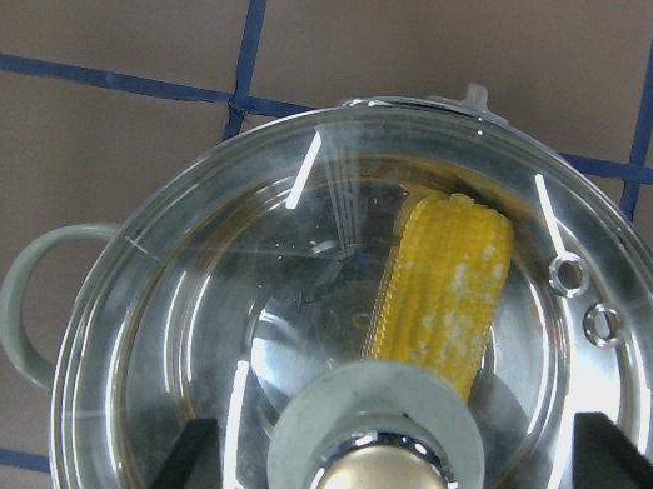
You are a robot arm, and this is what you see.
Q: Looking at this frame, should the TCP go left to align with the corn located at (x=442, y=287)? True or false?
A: false
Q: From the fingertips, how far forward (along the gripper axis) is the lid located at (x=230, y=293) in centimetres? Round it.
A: It's 11 centimetres.
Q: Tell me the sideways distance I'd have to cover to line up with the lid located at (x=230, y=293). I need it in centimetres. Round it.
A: Best guess: 7 centimetres left.
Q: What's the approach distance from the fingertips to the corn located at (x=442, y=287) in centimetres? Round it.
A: 10 centimetres from the fingertips.
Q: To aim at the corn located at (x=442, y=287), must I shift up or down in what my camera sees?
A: Move the hand up.
